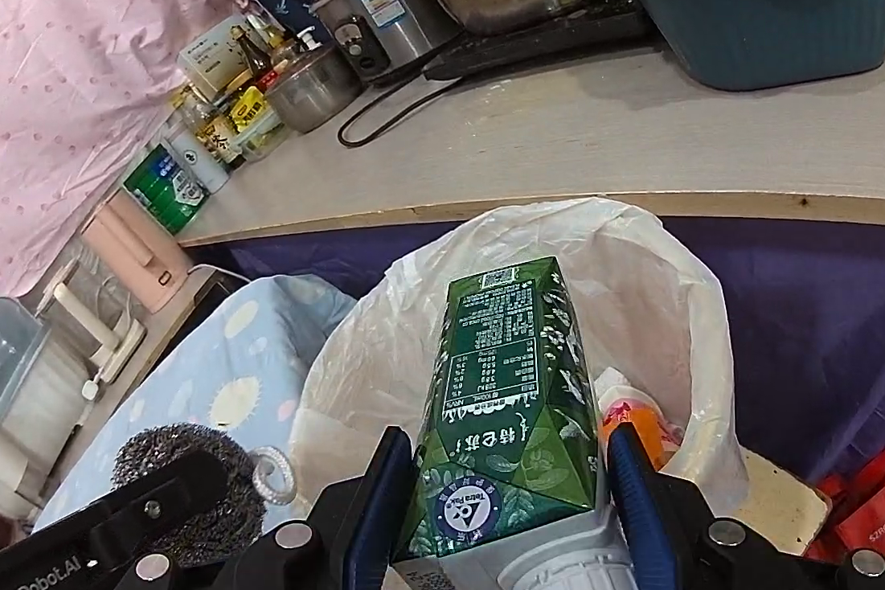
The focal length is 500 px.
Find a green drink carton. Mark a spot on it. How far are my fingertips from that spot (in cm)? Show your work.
Where the fingertips would meet: at (516, 453), depth ≈ 12.9 cm
Green drink carton: at (510, 542), depth ≈ 8.7 cm
Forward = object depth - fingertip depth = 8.7 - 12.9 = -4.2 cm
Right of the fingertips ≈ -0.1 cm
Down from the fingertips ≈ 0.6 cm
Total distance = sqrt(forward^2 + right^2 + down^2) = sqrt((-4.2)^2 + (-0.1)^2 + 0.6^2) = 4.2 cm
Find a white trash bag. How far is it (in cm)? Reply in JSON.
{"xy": [649, 303], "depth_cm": 29.2}
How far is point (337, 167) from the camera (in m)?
0.56
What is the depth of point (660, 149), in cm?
28.6
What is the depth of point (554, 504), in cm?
9.0
